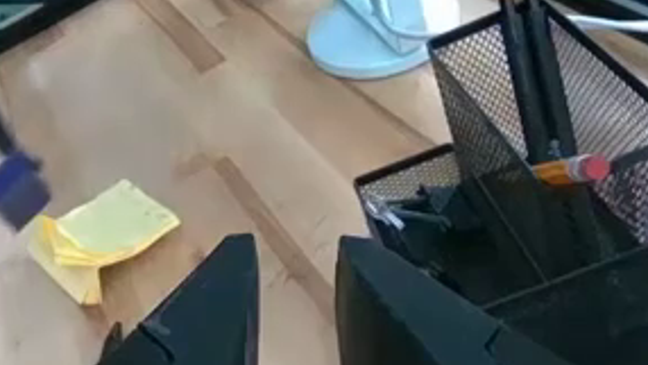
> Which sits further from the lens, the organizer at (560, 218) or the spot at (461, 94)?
the spot at (461, 94)
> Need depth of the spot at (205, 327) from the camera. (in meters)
0.075 m
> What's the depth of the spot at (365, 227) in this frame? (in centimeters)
39.4 cm
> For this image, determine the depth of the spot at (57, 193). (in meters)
0.484 m
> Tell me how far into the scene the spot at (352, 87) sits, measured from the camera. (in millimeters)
478 mm
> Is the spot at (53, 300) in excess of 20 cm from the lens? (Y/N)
Y
